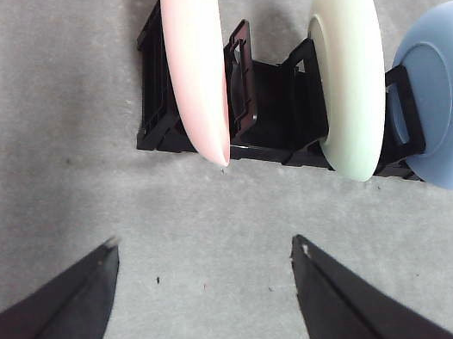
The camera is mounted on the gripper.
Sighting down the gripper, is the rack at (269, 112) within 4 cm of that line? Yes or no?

no

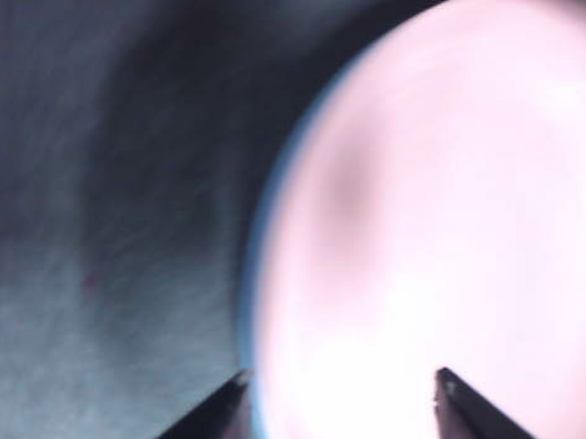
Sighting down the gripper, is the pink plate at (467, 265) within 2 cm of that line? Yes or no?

no

